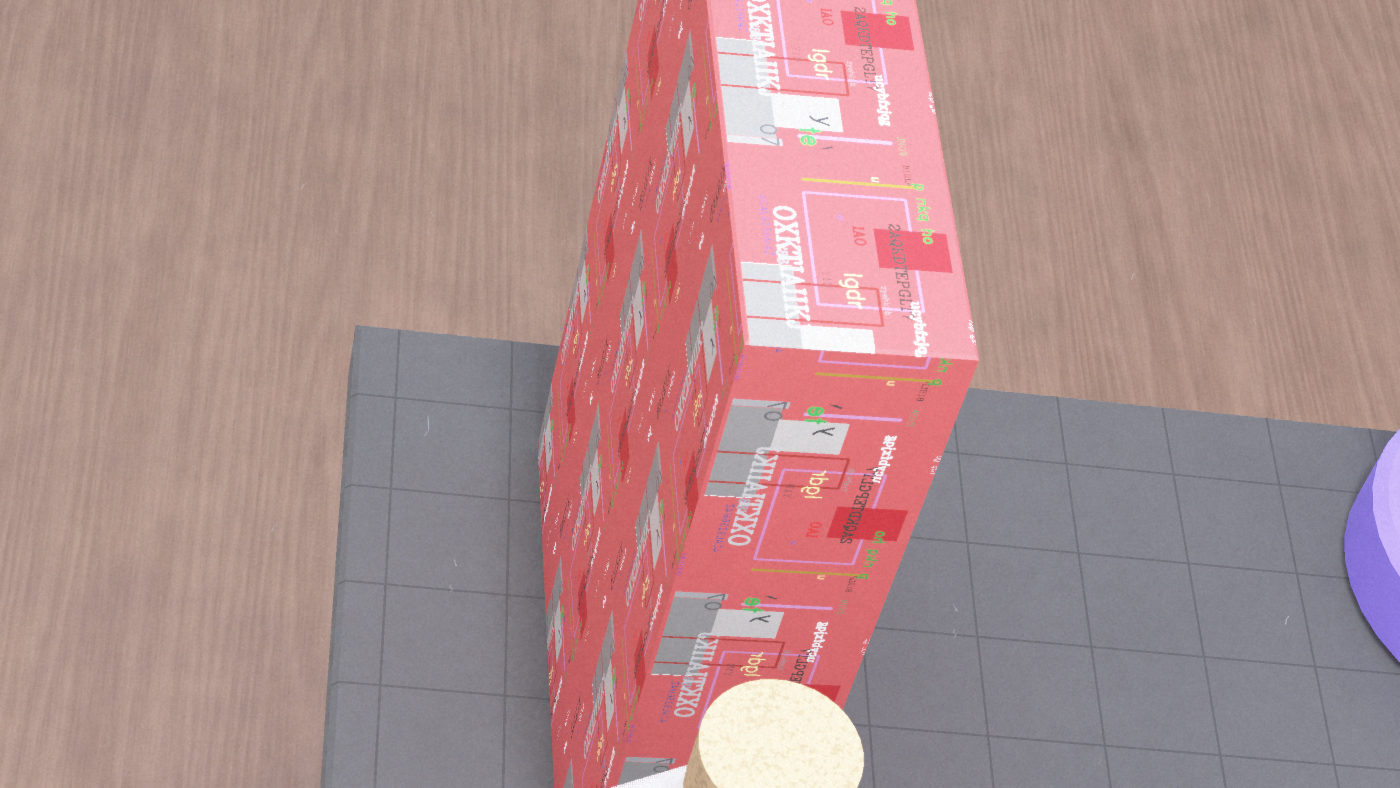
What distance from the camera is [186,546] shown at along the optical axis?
80.74 inches

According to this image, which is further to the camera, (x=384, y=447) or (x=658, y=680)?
(x=384, y=447)

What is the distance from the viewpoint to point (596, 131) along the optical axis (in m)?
2.392

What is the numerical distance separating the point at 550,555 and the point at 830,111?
264mm

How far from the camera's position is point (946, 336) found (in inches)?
25.70

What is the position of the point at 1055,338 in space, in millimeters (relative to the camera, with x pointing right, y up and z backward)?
(282, 44, -2336)

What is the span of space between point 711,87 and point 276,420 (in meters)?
1.476

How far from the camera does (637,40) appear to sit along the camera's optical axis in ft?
2.662

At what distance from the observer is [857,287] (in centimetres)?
65.7

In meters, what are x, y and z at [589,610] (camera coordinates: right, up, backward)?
(-0.031, -0.061, -0.832)

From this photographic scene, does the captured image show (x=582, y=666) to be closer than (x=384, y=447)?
Yes

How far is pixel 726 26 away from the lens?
0.706 meters

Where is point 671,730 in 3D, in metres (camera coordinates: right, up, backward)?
(-0.007, -0.086, -0.756)

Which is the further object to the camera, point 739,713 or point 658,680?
point 658,680

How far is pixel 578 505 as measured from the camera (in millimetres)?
865

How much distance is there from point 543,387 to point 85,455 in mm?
1172

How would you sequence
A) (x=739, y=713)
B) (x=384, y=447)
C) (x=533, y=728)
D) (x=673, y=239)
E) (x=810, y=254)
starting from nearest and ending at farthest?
(x=739, y=713) → (x=810, y=254) → (x=673, y=239) → (x=533, y=728) → (x=384, y=447)

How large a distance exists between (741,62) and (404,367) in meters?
0.304

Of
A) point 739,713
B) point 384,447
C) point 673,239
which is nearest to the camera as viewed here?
point 739,713

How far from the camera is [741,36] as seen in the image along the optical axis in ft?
2.310

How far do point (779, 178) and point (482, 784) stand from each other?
0.894ft

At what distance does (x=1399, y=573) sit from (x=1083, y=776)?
0.129 meters

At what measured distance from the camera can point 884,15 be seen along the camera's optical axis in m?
0.719
